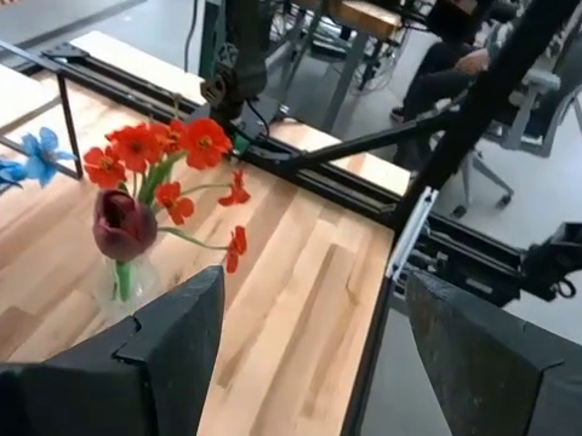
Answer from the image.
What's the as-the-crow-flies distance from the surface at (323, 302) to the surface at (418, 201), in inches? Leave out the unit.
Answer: 8.7
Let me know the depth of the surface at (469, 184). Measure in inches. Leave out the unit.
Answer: 95.4
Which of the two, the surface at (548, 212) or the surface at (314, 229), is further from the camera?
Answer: surface at (548, 212)
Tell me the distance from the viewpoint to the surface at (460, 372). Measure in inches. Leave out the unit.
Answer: 3.2
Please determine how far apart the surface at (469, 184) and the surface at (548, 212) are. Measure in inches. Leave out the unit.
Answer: 21.6
